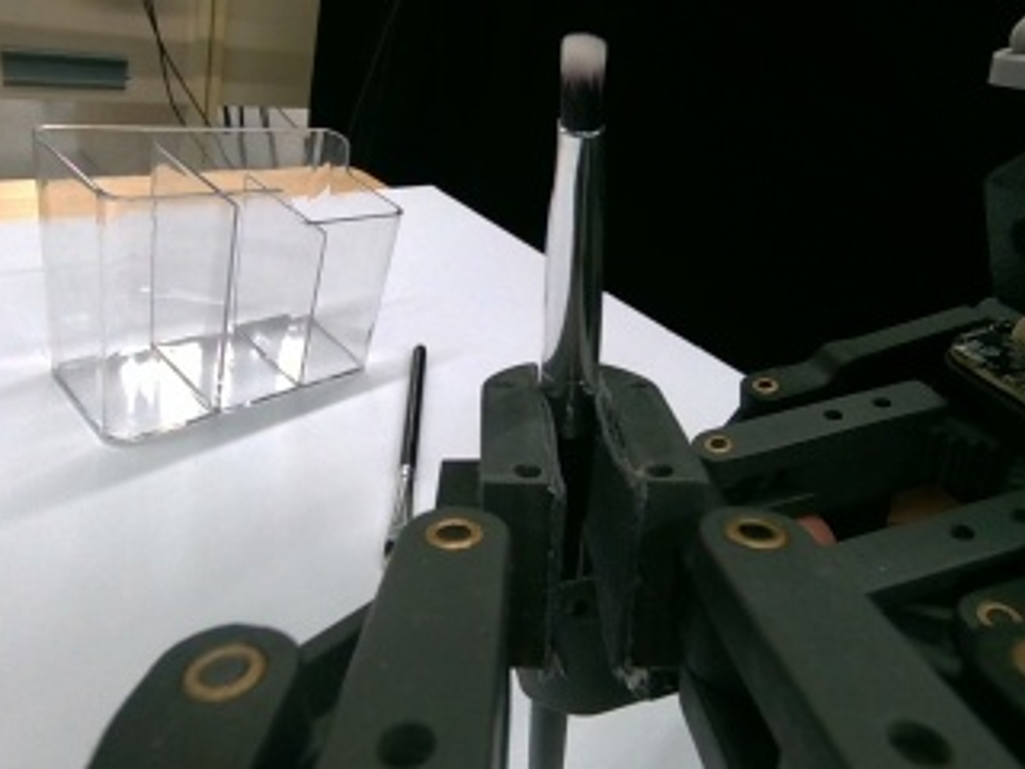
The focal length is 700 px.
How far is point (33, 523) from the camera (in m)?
0.227
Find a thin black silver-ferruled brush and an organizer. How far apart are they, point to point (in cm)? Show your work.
Thin black silver-ferruled brush: pixel (581, 165), depth ≈ 8.6 cm
Organizer: pixel (216, 229), depth ≈ 24.1 cm
Gap across the image ≈ 11.1 cm
Depth gap = 24.1 - 8.6 = 15.5 cm
Straight-line distance = √(gap across the image² + depth gap²) = √(11.1² + 15.5²) = 19.1 cm
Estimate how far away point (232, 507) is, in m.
0.256
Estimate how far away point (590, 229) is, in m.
0.089
